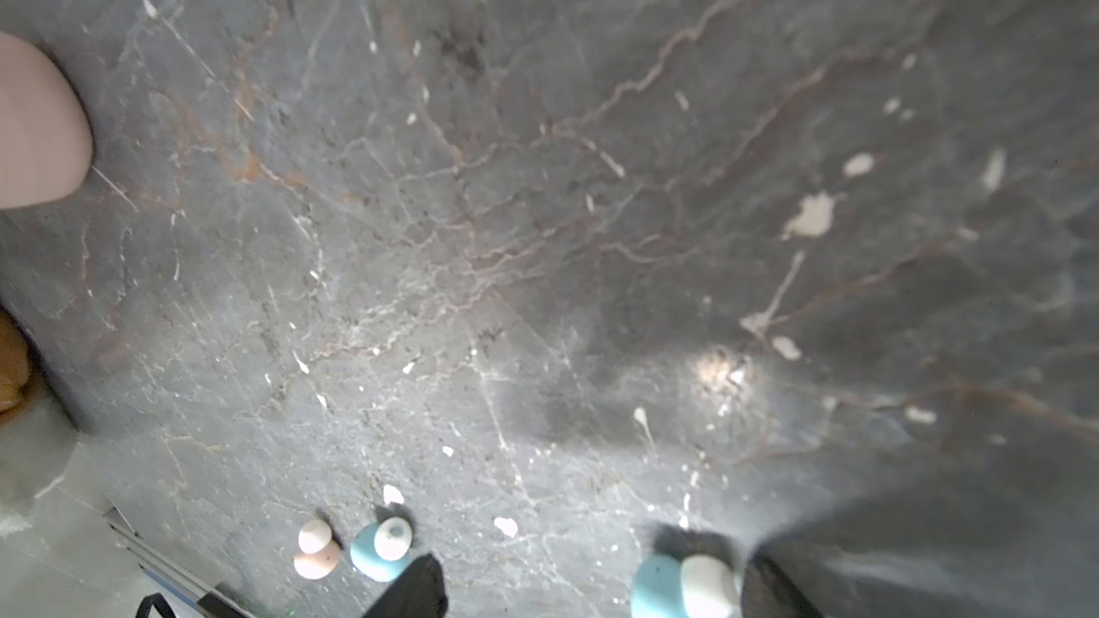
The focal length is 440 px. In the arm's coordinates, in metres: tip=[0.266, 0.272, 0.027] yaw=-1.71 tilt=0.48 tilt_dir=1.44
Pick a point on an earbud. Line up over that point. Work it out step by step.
Earbud: pixel (664, 605)
Spot straight below the gripper: (622, 519)
Gap right in the picture ≈ 0.014 m
Gap up in the picture ≈ -0.009 m
Picture right, in the arm's axes = (cos(yaw), sin(yaw)) = (cos(-1.71), sin(-1.71)) = (-0.139, -0.990)
Picture up, in the arm's axes = (-sin(yaw), cos(yaw)) = (0.990, -0.139)
Move = gap right × picture right + gap up × picture up = 0.014 × (-0.139, -0.990) + (-0.009) × (0.990, -0.139) = (-0.011, -0.013) m
New position = tip + move = (0.266, 0.272) + (-0.011, -0.013) = (0.255, 0.259) m
Length of the move = √((-0.011)² + (-0.013)²) = 0.017 m
Lined up already (within 0.02 m)? 0.017 < 0.02, so yes
